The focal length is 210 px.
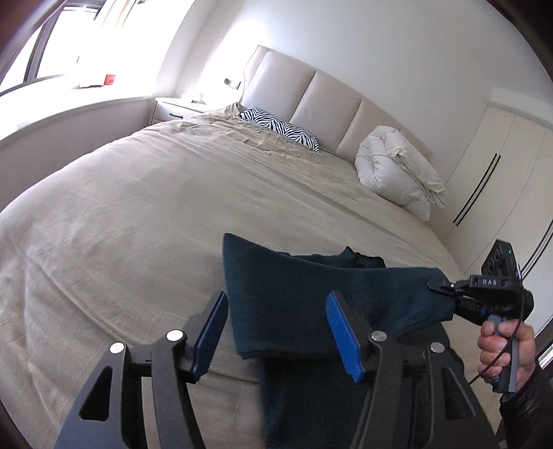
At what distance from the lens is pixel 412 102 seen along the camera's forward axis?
1422mm

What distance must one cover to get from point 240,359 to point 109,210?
28.8 centimetres

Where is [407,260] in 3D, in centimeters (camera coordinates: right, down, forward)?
(43.6, 7.6, 61.3)

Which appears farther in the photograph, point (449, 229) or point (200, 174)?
point (449, 229)

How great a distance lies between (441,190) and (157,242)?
164.8cm

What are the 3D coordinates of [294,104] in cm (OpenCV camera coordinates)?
(14.8, -116.2, 157.0)

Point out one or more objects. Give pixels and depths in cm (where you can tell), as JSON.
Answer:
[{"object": "zebra-print pillow", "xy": [279, 128], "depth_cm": 137.6}, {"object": "rolled white duvet", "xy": [398, 172], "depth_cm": 115.8}, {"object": "beige bed", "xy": [137, 208], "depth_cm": 28.9}, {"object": "headboard", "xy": [311, 99], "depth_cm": 152.9}, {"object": "dark teal sweater", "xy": [311, 287]}]

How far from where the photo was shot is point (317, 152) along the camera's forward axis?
4.702 ft

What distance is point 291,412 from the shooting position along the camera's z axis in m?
0.151

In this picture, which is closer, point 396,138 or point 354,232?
point 354,232

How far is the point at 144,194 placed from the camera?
12.65 inches

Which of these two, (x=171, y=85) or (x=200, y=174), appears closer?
(x=200, y=174)

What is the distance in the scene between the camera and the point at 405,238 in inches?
31.44

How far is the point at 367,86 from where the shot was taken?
4.638 feet

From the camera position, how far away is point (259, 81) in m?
1.469

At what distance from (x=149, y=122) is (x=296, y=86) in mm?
1307

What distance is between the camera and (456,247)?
1.620 metres

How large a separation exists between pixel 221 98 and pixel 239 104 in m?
0.425
